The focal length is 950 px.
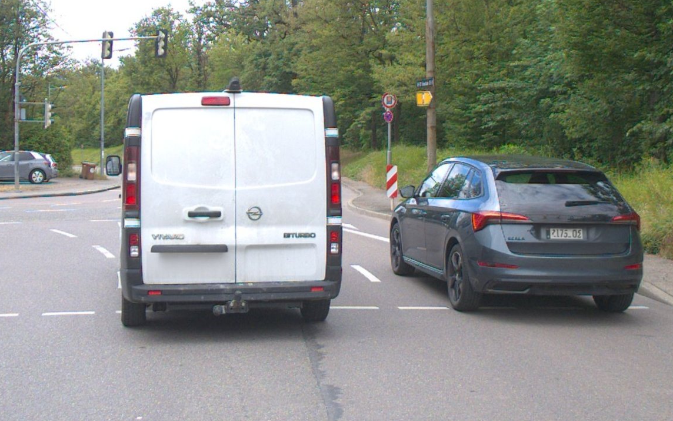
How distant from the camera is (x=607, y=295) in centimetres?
864

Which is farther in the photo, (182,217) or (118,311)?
(118,311)

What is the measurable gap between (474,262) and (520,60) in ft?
76.3

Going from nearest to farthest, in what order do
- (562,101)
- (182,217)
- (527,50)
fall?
(182,217), (562,101), (527,50)

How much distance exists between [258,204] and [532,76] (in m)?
24.4

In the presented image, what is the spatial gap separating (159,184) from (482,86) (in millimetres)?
22956

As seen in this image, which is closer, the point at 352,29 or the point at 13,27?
the point at 13,27

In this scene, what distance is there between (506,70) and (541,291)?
22.8 meters

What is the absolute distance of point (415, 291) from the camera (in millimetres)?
10519

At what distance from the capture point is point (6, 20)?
2108 inches

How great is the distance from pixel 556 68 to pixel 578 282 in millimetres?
18777

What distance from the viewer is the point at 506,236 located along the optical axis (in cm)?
849

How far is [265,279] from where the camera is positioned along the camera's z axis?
7449 millimetres

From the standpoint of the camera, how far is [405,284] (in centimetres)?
1105

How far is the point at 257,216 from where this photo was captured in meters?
7.42

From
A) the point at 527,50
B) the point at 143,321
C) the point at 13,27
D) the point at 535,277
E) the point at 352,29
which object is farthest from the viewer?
the point at 352,29

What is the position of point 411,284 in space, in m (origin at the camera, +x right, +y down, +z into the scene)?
(0.85, 0.80, 11.05)

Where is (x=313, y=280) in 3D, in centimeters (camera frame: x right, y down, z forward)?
(-19, 52, 752)

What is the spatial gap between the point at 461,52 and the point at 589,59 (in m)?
9.36

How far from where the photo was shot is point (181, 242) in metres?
7.33

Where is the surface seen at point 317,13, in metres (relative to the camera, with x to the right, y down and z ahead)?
(-1.13, -11.59, 58.36)

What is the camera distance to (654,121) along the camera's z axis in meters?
21.3

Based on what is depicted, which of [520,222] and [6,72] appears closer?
[520,222]
